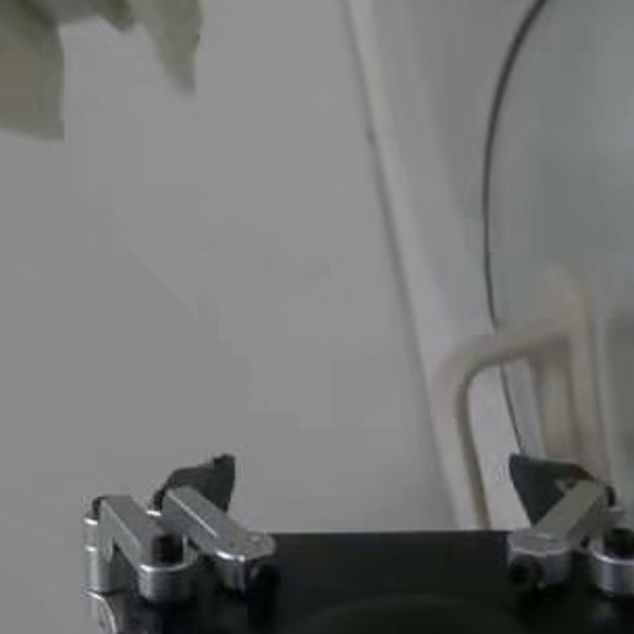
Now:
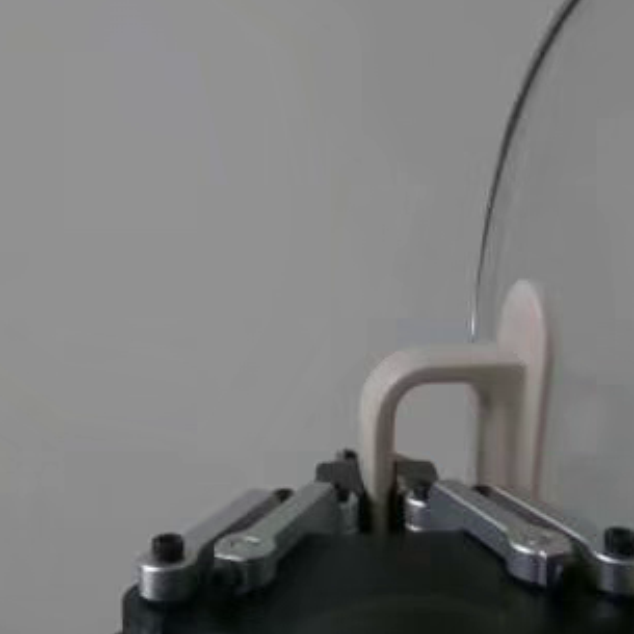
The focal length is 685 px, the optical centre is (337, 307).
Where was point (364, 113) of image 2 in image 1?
out of view
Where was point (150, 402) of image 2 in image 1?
out of view
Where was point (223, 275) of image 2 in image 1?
out of view
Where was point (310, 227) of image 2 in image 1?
out of view
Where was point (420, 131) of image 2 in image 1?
out of view
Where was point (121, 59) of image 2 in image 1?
out of view
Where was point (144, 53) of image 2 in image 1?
out of view
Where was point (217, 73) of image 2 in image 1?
out of view
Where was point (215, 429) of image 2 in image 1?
out of view
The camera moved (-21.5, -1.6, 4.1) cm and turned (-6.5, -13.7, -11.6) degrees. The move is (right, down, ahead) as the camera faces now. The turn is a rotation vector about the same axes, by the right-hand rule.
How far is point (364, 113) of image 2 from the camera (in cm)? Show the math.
In image 1: out of view, so can't triangulate
Estimated depth ~ 56.8 cm
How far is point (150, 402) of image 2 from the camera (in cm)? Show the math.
In image 1: out of view, so can't triangulate
Estimated depth ~ 68.9 cm
